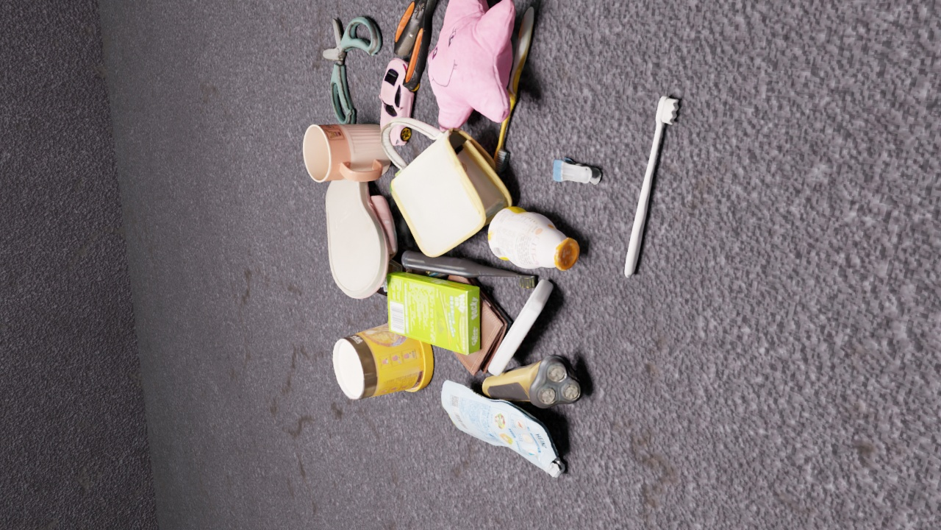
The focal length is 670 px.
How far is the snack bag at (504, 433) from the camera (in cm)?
85.5
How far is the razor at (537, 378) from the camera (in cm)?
80.6
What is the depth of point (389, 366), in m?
0.958
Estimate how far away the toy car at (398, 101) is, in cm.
94.5
